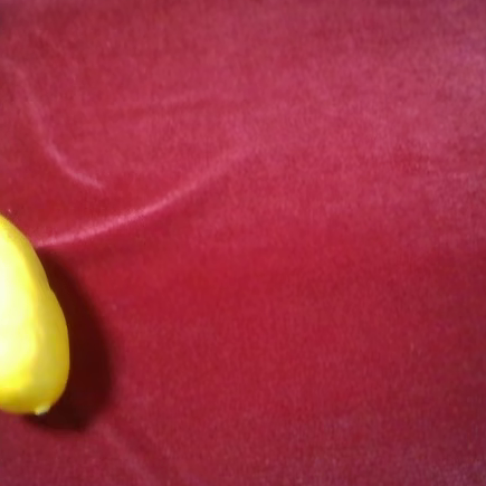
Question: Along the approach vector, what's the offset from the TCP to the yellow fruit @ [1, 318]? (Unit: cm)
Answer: 19.0 cm.

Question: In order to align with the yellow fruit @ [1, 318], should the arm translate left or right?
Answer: Left.

